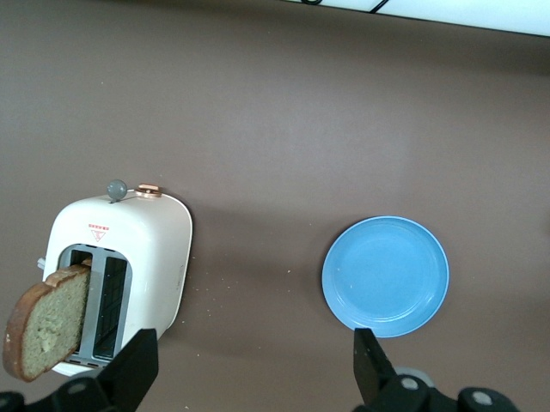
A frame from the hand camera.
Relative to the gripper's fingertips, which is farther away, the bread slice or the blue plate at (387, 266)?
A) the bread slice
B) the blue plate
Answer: B)
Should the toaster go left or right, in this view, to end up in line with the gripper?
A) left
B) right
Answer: B)
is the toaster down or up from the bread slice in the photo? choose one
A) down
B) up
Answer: B)
